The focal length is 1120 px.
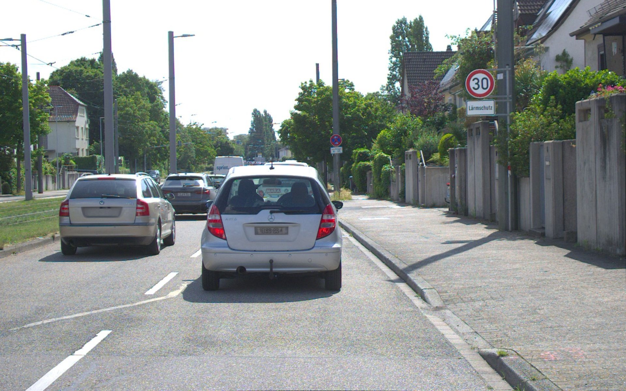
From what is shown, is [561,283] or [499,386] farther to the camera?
[561,283]

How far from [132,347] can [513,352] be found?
3207 millimetres

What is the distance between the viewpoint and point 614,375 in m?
7.62

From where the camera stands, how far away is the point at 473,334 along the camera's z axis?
10519mm

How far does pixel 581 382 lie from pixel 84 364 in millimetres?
3805

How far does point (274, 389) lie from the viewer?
766cm

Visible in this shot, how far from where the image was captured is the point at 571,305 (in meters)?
11.8

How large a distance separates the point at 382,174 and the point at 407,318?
53.1 m

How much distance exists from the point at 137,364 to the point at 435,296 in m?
5.20

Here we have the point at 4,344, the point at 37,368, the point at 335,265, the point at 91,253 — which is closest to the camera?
the point at 37,368

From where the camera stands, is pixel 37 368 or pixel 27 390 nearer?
pixel 27 390

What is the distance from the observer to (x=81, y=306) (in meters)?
12.3

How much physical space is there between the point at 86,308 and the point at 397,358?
4.43 m

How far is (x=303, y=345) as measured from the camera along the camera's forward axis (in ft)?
32.0

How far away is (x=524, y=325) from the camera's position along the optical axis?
1080cm

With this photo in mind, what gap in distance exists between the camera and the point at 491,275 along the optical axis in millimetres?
14894

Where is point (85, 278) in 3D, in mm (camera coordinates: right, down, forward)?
(-3101, 1190, 15350)

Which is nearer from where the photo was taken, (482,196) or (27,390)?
(27,390)

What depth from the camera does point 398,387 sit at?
7.90 metres

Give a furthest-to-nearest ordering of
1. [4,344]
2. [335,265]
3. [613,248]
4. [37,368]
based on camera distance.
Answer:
[613,248] → [335,265] → [4,344] → [37,368]

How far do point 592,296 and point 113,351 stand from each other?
5693 millimetres

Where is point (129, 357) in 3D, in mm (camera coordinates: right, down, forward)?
(-1471, 1333, 9044)

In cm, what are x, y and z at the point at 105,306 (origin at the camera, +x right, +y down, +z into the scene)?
(-227, 126, 1234)
